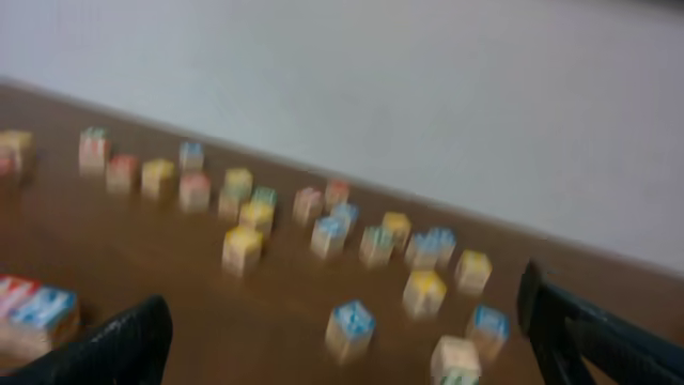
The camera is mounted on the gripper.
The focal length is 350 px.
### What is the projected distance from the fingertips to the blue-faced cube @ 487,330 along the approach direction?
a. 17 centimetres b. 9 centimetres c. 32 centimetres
a.

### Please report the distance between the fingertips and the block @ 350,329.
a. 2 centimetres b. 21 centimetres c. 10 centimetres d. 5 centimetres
b.

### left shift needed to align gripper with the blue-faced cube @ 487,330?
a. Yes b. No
b.

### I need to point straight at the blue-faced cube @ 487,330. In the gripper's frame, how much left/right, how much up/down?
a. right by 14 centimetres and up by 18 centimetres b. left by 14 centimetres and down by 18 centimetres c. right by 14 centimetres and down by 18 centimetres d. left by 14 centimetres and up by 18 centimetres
c.

